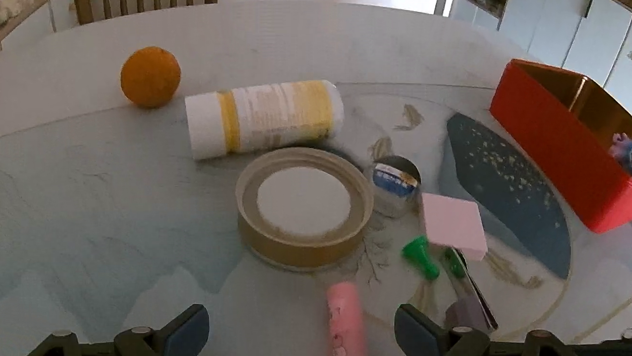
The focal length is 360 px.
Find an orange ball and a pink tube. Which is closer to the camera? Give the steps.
Orange ball: at (152, 69), depth ≈ 25.6 cm
Pink tube: at (347, 327), depth ≈ 15.9 cm
Comparison: 15.9 < 25.6
Closer to the camera: pink tube
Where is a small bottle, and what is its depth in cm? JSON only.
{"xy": [261, 116], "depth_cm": 22.4}
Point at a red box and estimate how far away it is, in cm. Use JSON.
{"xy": [561, 116], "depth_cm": 24.5}
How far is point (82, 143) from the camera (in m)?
0.251
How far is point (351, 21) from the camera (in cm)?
46.7
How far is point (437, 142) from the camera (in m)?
0.284
